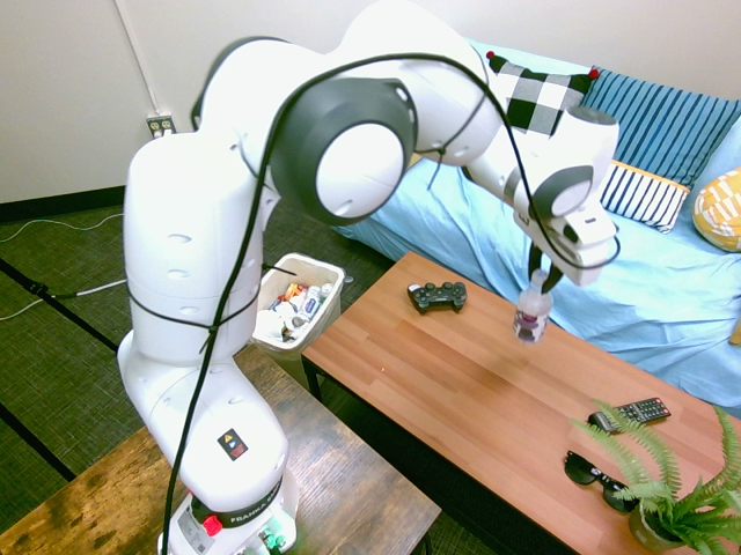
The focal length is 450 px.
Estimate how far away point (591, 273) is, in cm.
69.9
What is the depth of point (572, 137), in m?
0.60
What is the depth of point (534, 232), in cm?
79.7
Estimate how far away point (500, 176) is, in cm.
62.9
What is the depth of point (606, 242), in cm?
68.8
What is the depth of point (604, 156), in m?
0.62
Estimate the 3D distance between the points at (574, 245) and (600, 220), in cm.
5.2
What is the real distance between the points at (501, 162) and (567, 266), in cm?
22.7
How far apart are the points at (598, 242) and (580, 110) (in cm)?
19.2
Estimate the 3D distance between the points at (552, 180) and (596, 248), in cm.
16.9
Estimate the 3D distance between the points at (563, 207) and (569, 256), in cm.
14.0
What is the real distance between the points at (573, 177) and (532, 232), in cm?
22.6
